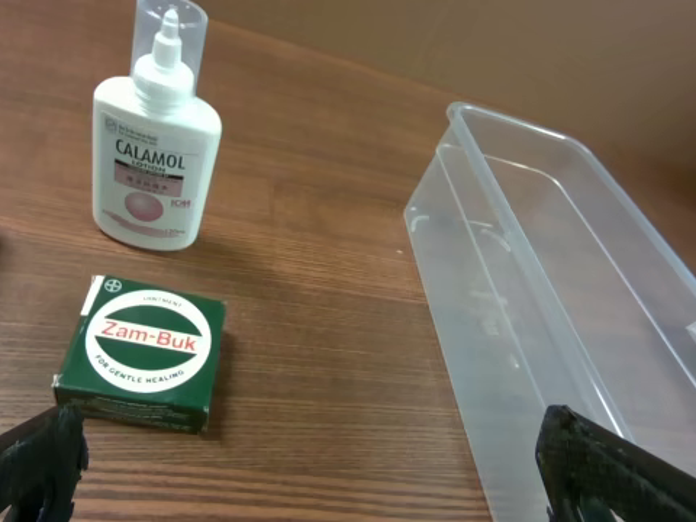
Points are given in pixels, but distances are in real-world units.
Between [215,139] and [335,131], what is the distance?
24.2 cm

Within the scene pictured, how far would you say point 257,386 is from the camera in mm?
247

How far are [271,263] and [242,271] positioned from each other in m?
0.02

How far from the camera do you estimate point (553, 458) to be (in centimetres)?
9.2

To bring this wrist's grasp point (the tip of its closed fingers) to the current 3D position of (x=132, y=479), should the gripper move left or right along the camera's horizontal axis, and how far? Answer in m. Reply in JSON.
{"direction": "left", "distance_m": 0.085}

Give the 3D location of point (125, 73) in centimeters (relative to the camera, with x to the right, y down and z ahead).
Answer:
(-19.4, -16.4, 39.6)

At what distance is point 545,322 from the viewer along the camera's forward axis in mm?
223

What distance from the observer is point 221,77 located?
0.45m

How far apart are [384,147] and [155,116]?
0.29m

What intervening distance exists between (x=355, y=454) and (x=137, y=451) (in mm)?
108

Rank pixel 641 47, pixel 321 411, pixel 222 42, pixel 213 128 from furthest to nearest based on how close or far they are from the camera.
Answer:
pixel 641 47
pixel 222 42
pixel 321 411
pixel 213 128

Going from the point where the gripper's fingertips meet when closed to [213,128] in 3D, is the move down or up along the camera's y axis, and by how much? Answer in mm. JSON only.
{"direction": "up", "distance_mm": 100}

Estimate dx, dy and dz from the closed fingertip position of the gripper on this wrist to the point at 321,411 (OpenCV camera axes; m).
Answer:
(-0.007, 0.047, 0.158)

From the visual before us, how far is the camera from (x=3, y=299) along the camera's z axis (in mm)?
223

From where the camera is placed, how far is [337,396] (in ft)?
0.86

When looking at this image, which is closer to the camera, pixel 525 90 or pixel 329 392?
pixel 329 392

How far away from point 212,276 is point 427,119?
368 millimetres

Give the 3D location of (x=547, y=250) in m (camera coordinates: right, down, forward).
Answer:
(0.161, -0.009, 0.395)

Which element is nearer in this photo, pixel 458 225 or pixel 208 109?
pixel 208 109

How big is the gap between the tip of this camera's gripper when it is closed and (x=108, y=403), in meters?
0.14

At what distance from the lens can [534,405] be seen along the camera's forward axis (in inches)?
9.01

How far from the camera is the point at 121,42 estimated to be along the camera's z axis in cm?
42.6

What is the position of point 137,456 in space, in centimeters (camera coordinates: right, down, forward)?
(-9.4, 8.6, 20.1)

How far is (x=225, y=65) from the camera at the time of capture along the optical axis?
0.47 m

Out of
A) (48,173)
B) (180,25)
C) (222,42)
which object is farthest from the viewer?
(222,42)

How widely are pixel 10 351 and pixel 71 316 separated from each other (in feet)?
0.10

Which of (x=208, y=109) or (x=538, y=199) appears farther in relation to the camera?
(x=538, y=199)
